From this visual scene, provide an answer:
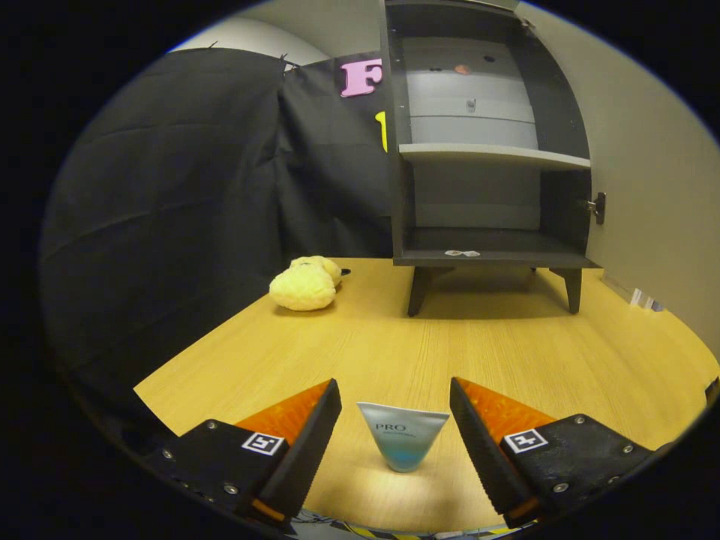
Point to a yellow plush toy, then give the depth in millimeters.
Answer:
[304, 286], 438 millimeters

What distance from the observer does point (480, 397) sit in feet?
0.331

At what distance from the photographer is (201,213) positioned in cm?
71.7

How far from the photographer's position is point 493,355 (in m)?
0.281

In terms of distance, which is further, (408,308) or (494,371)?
(408,308)

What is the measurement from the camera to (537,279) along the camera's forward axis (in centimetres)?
46.8

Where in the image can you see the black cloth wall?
(198, 196)

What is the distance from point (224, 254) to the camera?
0.796 m

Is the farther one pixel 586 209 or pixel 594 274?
pixel 594 274

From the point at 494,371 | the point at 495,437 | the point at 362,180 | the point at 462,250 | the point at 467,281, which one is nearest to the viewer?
the point at 495,437

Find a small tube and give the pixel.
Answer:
(402, 434)

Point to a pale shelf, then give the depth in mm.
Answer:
[493, 155], 298 mm

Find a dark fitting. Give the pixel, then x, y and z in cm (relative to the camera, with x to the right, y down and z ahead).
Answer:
(598,207), at (35.3, -11.9, 22.8)

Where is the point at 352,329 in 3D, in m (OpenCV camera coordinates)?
(-0.013, 0.110, 0.386)

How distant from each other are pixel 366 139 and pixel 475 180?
1.609 ft

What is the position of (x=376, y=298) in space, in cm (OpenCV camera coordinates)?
(3.1, 6.3, 47.8)

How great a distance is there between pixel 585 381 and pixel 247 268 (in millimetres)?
1000

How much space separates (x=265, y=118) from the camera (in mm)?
856

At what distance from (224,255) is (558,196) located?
100.9cm

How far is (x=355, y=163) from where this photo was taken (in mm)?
818

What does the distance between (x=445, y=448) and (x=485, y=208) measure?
0.576 metres

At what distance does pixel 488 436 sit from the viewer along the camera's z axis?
66 millimetres
